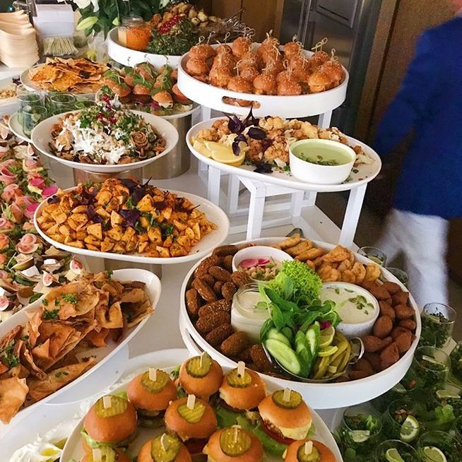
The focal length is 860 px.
<question>Length of the tortilla chip @ (x=56, y=379), in feet?</question>
<answer>0.4</answer>
